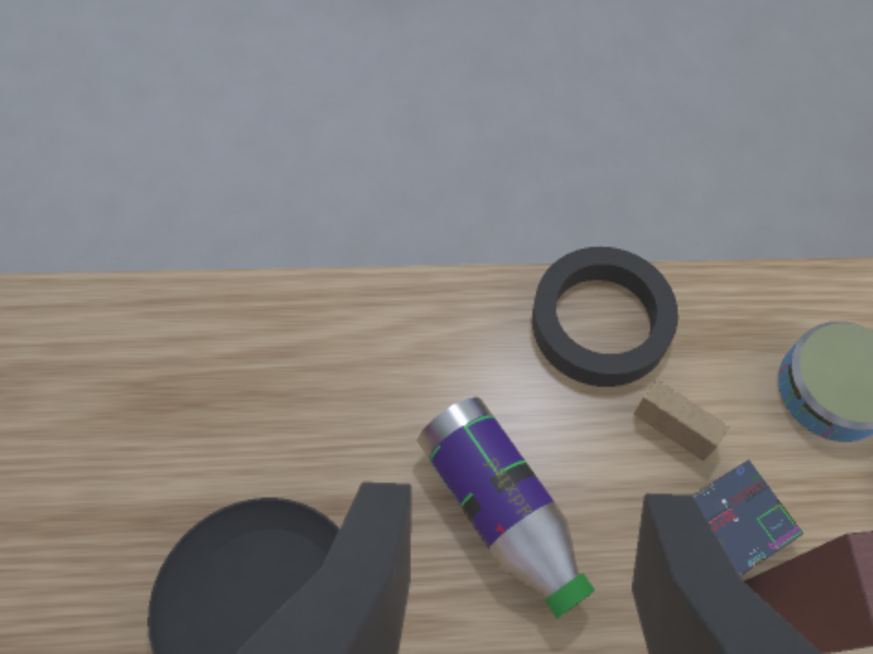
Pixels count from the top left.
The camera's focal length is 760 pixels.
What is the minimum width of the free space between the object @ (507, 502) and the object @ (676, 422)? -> 0.093 m.
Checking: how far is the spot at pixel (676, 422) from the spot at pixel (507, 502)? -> 0.136 m.
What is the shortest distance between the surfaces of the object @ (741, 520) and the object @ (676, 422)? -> 0.017 m.
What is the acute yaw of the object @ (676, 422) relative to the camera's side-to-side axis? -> 38°.
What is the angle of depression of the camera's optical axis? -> 63°.
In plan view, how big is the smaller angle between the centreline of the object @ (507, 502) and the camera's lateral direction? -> 58°.
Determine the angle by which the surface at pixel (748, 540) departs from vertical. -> 90°.
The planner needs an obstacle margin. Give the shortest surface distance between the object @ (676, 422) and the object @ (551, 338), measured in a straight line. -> 0.014 m.
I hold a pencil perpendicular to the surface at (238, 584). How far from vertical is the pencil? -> 0°.
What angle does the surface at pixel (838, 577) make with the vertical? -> 0°.
